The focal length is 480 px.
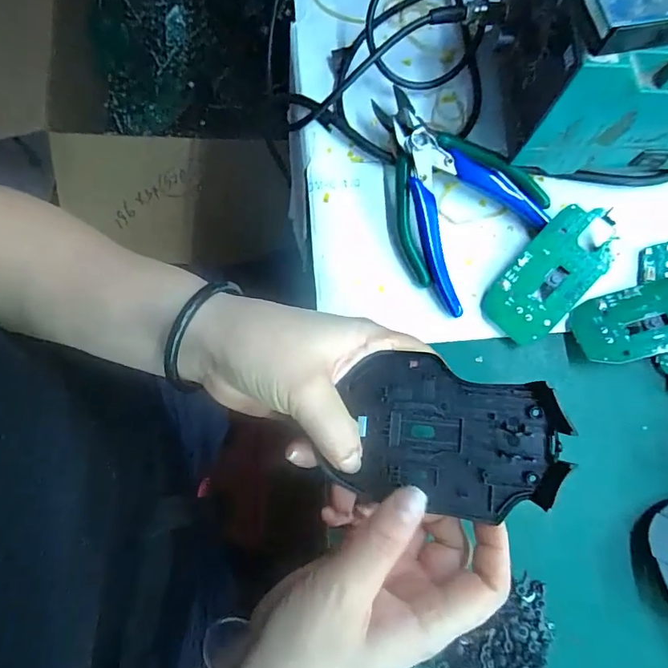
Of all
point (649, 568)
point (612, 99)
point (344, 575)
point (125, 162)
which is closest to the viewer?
point (344, 575)

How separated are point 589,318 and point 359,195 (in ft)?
0.550

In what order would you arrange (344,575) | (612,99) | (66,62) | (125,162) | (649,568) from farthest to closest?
(66,62)
(125,162)
(649,568)
(612,99)
(344,575)

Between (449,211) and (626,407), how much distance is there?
16.8cm

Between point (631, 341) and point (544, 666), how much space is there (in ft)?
0.639

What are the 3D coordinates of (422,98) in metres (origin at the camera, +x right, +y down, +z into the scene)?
(0.060, -0.162, 0.330)

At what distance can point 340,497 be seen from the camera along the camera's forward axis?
0.235m

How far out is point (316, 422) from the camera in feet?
0.682

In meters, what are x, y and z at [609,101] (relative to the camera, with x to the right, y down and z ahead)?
(0.143, -0.121, 0.250)

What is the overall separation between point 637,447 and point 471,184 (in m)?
0.195

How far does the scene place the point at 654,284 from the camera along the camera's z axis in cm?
30.2

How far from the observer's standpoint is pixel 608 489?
29.1 centimetres

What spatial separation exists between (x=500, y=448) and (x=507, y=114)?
8.46 inches

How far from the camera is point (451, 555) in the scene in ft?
0.783

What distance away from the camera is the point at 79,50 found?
795 mm

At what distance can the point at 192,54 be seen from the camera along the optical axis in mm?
819

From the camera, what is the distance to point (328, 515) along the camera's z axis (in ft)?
0.784

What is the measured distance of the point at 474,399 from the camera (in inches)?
9.12

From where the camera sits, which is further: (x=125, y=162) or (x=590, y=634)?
(x=125, y=162)

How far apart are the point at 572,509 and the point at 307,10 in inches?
15.11

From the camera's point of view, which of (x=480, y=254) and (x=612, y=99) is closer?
(x=612, y=99)

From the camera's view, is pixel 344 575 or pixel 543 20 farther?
pixel 543 20

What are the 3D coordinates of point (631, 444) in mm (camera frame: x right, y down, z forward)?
(184, 69, 298)
